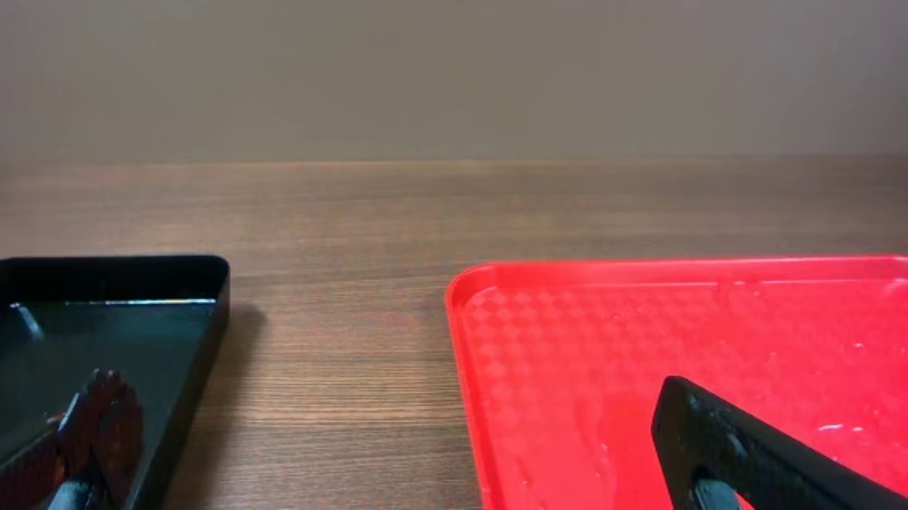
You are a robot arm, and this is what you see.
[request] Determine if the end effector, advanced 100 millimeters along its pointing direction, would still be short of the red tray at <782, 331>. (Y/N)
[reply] Y
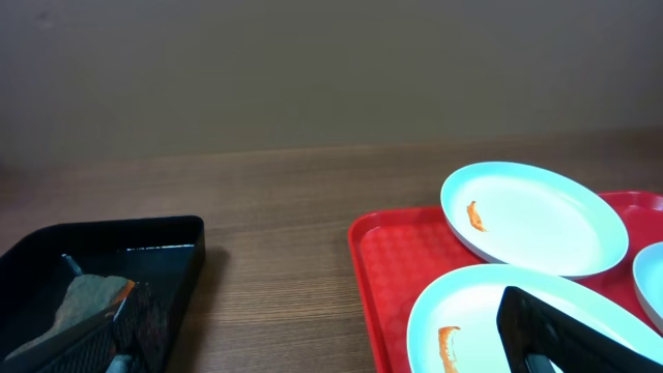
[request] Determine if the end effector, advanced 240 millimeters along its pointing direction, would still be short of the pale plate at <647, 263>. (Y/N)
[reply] N
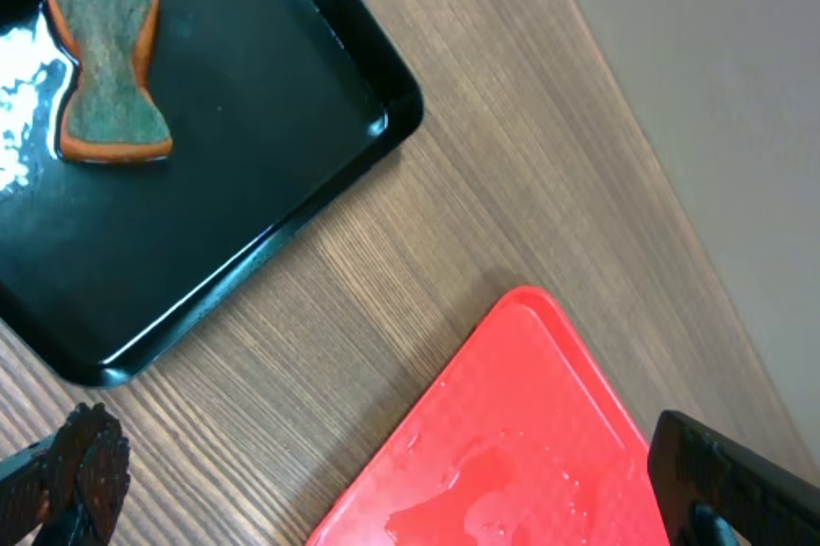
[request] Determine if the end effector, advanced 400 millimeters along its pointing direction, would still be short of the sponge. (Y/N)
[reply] N
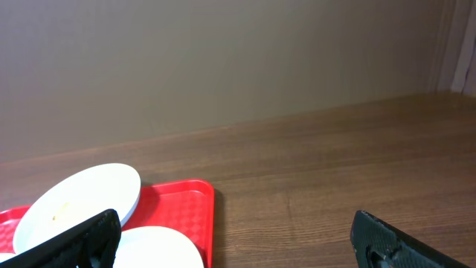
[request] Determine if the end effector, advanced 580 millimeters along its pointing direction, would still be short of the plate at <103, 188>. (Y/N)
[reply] N
